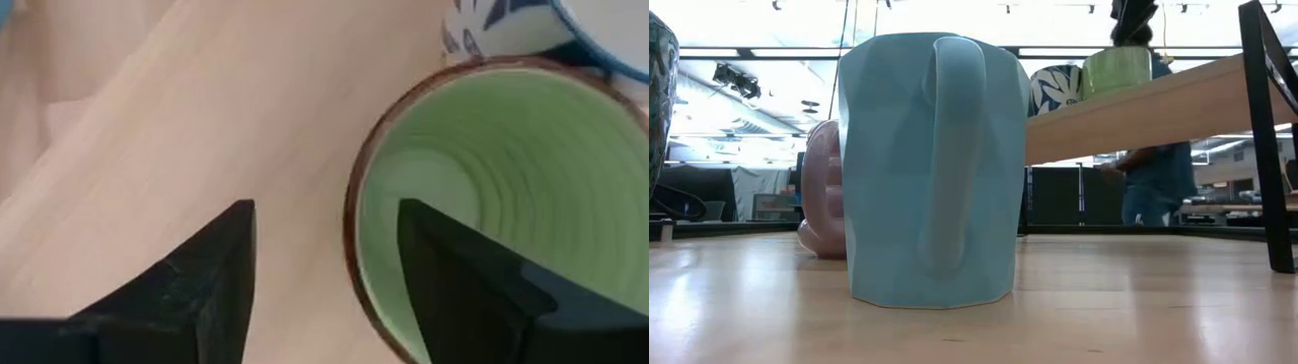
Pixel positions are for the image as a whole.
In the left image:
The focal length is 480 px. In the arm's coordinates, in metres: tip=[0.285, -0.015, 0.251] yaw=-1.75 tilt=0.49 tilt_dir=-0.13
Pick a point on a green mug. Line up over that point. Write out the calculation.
Green mug: pixel (525, 198)
Going straight down, the gripper lands at: (314, 205)
Gap right in the picture: about 0.078 m
Gap up in the picture: about 0.004 m
Picture right, in the arm's axes = (cos(yaw), sin(yaw)) = (cos(-1.75), sin(-1.75)) = (-0.178, -0.984)
Picture up, in the arm's axes = (-sin(yaw), cos(yaw)) = (0.984, -0.178)
Move = gap right * picture right + gap up * picture up = 0.078 * (-0.178, -0.984) + 0.004 * (0.984, -0.178) = (-0.010, -0.077) m
Goal = tip + move = (0.285, -0.015) + (-0.010, -0.077) = (0.275, -0.092) m
Distance to move = sqrt((-0.010)^2 + (-0.077)^2) = 0.078 m
Lined up before moving (within 0.02 m)? 0.078 >= 0.02, so no
